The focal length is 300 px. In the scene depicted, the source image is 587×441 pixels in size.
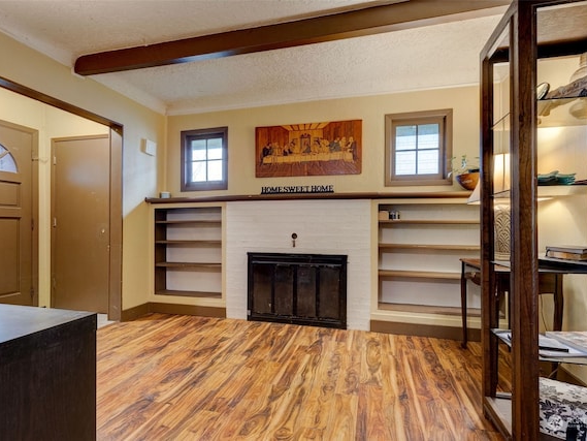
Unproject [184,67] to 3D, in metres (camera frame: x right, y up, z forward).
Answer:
(-1.10, 1.54, 3.03)

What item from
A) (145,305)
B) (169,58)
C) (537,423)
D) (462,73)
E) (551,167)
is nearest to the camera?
(537,423)

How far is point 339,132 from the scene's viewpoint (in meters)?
3.44

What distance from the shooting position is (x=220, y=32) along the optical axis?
8.08ft

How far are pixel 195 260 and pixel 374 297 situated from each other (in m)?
2.26

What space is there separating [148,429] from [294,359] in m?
1.14

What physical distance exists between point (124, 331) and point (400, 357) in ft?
8.70

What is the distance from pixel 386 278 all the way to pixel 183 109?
10.8 feet

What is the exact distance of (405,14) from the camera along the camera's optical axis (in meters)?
2.07

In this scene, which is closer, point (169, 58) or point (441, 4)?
point (441, 4)

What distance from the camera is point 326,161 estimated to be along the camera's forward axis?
3480mm

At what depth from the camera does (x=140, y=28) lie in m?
2.42

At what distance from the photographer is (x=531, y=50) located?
125 cm

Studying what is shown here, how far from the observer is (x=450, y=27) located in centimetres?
239

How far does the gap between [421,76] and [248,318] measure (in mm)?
3218

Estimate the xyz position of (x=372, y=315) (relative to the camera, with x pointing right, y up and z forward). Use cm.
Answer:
(81, -97, 306)

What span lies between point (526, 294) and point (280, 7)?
231 cm

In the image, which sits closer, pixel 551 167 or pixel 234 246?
pixel 551 167

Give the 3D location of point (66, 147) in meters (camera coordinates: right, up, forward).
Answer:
(-2.72, 0.88, 3.60)

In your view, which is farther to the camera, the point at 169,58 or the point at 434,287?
the point at 434,287

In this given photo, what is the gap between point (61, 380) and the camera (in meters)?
0.79

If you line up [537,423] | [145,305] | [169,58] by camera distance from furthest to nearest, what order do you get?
1. [145,305]
2. [169,58]
3. [537,423]

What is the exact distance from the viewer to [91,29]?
241 centimetres
